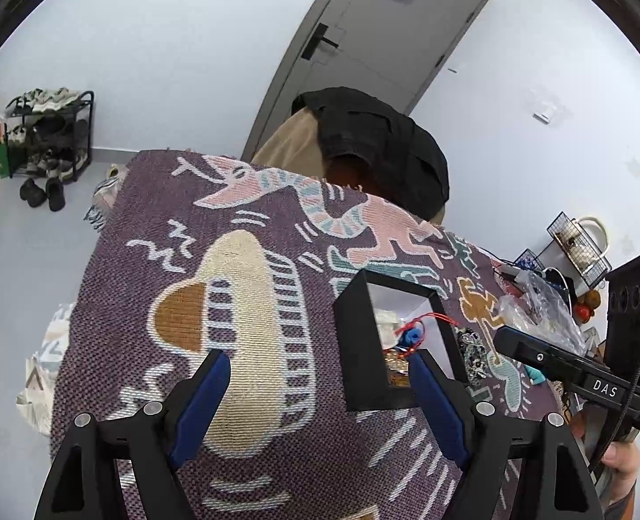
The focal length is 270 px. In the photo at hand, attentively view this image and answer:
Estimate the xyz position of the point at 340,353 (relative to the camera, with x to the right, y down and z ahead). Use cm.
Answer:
(1.9, 8.7, 24.4)

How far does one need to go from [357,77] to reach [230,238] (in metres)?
1.542

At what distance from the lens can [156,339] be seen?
0.567ft

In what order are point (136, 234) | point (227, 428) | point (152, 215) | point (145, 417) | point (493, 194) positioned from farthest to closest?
point (493, 194) → point (152, 215) → point (136, 234) → point (227, 428) → point (145, 417)

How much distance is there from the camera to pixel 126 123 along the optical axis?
1.161m

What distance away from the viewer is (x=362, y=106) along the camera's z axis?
0.587 metres

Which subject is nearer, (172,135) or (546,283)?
(546,283)

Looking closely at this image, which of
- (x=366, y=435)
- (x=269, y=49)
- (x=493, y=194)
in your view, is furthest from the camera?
(x=269, y=49)

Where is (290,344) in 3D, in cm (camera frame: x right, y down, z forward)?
(-2.6, 7.4, 23.1)

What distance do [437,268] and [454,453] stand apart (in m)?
0.444

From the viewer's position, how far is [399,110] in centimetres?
156.8

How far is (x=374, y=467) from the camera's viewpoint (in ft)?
0.574

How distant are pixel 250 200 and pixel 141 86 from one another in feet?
4.716

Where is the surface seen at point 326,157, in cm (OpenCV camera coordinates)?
(1.4, -22.0, 55.7)

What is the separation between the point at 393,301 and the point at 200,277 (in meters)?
0.199

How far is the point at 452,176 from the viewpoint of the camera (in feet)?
4.133

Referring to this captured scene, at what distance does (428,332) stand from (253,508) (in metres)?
0.240

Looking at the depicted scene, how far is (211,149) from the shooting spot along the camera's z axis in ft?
4.925

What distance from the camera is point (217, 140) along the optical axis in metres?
1.471

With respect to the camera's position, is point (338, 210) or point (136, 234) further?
point (338, 210)

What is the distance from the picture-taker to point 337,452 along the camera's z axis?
0.175m

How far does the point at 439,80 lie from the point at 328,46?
73.1 cm

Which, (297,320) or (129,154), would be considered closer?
(297,320)
